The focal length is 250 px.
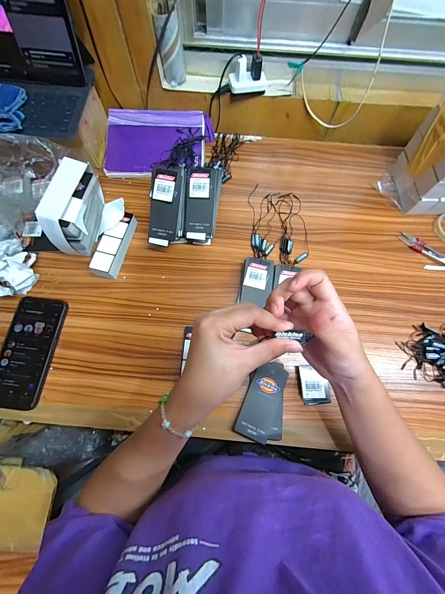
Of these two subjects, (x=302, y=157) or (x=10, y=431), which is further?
(x=302, y=157)

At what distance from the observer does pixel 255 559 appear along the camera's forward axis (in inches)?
7.73

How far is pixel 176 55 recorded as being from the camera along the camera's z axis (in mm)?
466

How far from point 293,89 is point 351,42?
12.0 centimetres

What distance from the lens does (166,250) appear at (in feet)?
1.541

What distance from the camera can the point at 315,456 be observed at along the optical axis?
442mm

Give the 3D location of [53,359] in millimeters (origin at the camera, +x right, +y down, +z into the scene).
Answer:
(-272, 100, 401)

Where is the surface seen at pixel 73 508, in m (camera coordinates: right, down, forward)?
(-0.155, 0.220, 0.260)

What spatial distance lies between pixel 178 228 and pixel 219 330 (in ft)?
0.951

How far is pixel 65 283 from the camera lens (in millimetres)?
445

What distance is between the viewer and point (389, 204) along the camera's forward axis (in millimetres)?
511

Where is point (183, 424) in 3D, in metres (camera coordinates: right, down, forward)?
(-0.035, 0.113, 0.222)

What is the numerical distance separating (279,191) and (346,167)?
0.165 metres

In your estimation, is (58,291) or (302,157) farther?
(302,157)

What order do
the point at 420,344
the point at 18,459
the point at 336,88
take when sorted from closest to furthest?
the point at 18,459, the point at 420,344, the point at 336,88

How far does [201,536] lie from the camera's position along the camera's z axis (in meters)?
0.203

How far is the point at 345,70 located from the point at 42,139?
0.578 meters

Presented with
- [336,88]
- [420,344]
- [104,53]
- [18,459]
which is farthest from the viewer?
[336,88]

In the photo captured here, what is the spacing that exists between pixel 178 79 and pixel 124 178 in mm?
220

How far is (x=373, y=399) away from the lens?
0.842ft

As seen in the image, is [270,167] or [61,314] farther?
[270,167]

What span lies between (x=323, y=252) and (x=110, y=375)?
43.2 cm

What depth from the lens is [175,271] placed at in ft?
1.498
